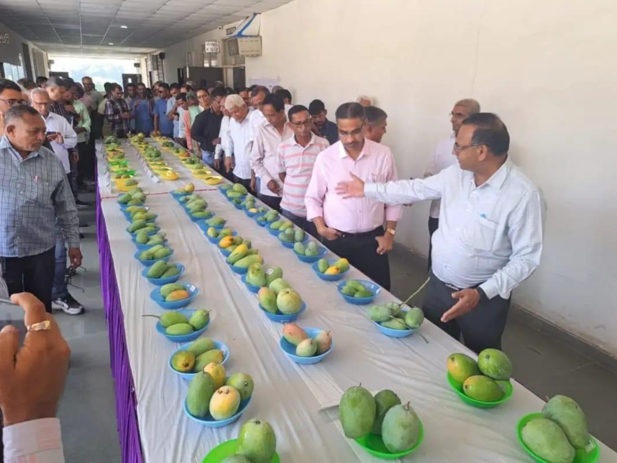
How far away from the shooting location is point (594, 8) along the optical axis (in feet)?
8.40

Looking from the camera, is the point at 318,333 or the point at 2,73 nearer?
the point at 318,333

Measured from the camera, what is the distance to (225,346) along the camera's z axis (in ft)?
4.53

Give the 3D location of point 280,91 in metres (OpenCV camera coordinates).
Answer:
(-0.35, -1.71, 5.28)

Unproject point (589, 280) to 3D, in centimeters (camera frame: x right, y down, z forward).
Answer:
(183, 32, 281)

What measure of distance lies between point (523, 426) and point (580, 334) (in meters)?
2.30

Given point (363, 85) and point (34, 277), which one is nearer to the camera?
point (34, 277)

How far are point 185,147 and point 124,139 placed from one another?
34.7 inches

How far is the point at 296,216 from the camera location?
3.13 meters

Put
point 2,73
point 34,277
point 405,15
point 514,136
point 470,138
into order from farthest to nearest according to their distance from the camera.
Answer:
point 2,73, point 405,15, point 514,136, point 34,277, point 470,138

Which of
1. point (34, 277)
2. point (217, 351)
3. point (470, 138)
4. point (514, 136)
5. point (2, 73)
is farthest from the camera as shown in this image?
point (2, 73)

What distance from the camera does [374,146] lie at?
2383 mm

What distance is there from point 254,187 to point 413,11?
87.9 inches

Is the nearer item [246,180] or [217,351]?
[217,351]

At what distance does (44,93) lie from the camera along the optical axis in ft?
11.4

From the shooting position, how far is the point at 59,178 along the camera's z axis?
2275 millimetres

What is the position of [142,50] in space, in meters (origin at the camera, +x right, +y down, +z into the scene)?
(-6.82, -7.43, 17.79)

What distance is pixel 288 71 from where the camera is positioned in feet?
23.5

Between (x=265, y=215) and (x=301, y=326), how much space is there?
1275 mm

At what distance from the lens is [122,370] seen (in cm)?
163

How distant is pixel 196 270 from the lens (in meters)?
2.06

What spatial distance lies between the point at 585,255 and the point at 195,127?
14.0ft

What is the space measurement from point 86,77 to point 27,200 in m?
6.92
